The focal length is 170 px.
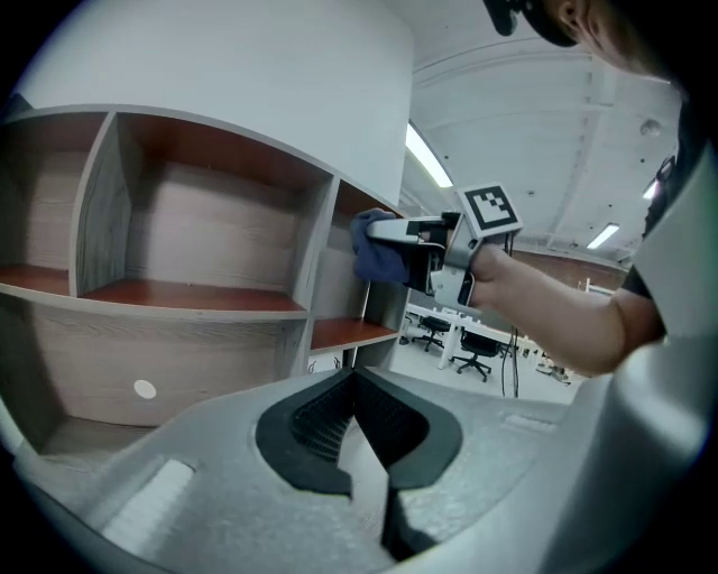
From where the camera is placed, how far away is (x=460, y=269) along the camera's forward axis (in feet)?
0.585

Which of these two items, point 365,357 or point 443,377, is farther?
point 443,377

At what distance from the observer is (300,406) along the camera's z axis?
6.1 centimetres

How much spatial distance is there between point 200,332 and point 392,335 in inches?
16.10

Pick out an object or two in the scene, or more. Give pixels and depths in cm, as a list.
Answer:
- cloth (378,248): 22.9 cm

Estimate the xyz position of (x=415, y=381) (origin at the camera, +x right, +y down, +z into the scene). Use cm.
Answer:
(3.4, 5.5, 8.5)

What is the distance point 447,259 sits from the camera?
0.572 ft

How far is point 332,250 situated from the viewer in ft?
1.337

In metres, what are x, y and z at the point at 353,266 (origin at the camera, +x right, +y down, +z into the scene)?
(-0.004, -0.049, 0.461)

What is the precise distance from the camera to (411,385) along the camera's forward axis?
0.081m

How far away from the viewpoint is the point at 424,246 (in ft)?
0.650

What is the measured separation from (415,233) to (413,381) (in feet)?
0.537

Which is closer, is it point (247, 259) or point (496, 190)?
point (496, 190)

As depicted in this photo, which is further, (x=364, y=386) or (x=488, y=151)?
(x=488, y=151)

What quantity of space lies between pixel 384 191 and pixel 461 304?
0.447 meters

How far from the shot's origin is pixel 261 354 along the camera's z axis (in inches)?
12.98

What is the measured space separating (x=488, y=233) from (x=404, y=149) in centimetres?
58.8

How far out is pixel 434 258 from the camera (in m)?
0.205
